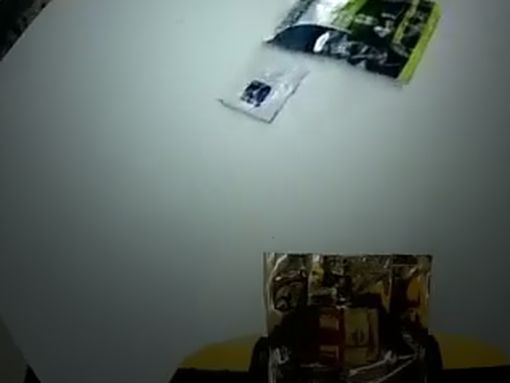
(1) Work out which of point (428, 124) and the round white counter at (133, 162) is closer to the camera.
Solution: point (428, 124)
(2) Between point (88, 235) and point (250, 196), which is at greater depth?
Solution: point (88, 235)
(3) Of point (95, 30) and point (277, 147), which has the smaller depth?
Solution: point (277, 147)
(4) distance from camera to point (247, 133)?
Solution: 28.3cm
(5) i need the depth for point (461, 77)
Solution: 24.0cm
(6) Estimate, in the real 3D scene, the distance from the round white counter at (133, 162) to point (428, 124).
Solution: 26.6cm
